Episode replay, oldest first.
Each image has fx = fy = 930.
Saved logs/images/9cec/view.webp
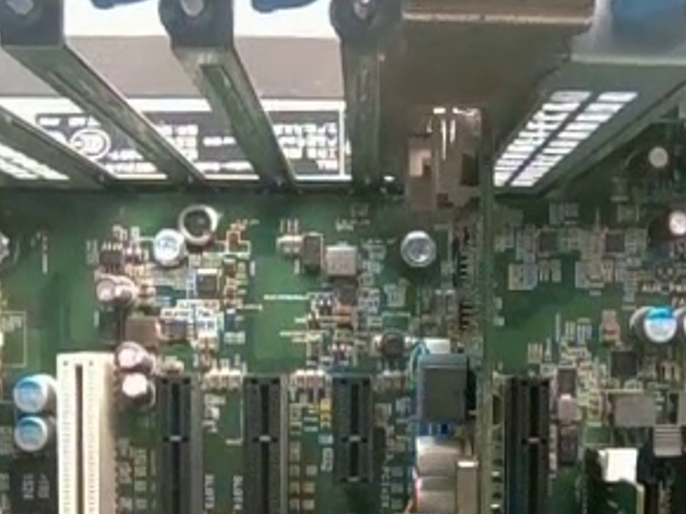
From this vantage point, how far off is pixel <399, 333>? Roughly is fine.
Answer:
220 mm
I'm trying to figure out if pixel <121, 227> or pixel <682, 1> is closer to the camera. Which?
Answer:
Pixel <682, 1>
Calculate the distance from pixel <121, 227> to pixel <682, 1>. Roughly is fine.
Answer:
148 mm
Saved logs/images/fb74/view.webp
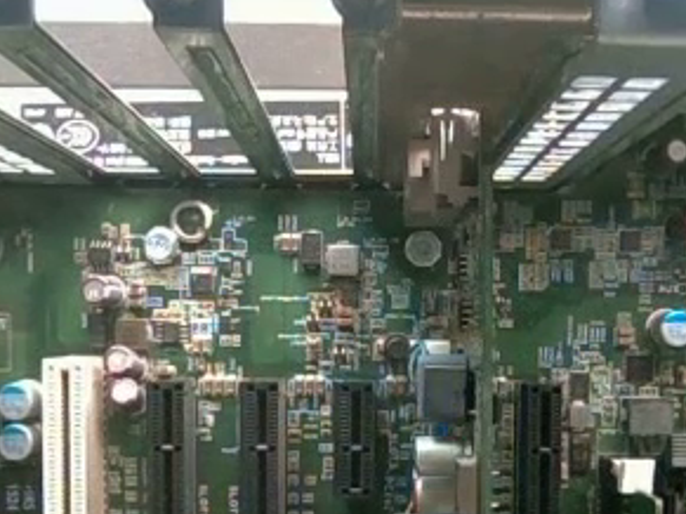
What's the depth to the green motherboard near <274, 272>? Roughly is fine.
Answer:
211 mm
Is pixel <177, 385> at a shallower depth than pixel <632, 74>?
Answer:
No
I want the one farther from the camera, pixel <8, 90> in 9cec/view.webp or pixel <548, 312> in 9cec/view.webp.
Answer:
Pixel <548, 312> in 9cec/view.webp
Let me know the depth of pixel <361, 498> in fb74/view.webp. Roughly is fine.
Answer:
204 mm
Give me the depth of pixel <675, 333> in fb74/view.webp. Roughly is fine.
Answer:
199 mm
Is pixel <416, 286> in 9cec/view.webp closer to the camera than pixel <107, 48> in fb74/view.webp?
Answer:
No
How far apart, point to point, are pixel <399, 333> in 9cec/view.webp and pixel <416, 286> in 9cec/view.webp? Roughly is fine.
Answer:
12 mm
